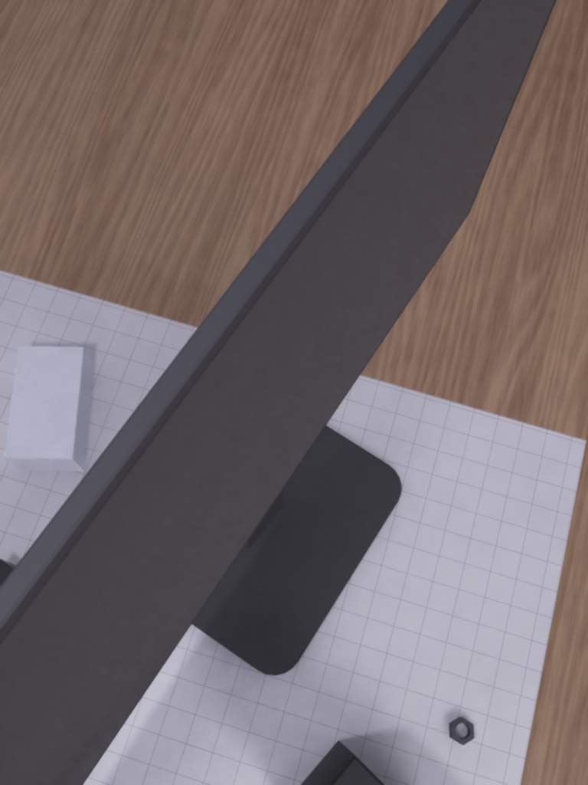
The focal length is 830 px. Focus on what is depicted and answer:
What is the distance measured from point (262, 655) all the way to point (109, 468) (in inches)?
19.98

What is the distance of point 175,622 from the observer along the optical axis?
53.4 centimetres

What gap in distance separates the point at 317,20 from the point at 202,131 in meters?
0.37

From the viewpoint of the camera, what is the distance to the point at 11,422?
74.9 centimetres

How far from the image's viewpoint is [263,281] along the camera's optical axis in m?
0.28

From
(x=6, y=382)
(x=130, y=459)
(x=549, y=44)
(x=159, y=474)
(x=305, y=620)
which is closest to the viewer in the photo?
(x=130, y=459)

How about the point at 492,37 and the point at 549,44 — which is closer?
the point at 492,37

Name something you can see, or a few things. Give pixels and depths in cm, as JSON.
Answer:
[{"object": "nut", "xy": [469, 729], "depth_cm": 70.4}]

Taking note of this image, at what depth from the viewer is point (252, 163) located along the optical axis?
1.64 meters

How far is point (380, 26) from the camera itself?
1761 mm

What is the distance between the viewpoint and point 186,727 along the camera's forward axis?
0.71m

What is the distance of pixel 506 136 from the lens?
5.494 ft

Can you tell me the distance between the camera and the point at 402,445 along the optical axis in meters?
0.80

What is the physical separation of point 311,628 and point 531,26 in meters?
0.50

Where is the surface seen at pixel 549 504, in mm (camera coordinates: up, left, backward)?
(-105, -240, -780)

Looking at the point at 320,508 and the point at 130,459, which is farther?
the point at 320,508

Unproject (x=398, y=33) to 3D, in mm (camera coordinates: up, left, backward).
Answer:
(761, -222, -1756)

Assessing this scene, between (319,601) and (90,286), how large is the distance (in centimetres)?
98.2
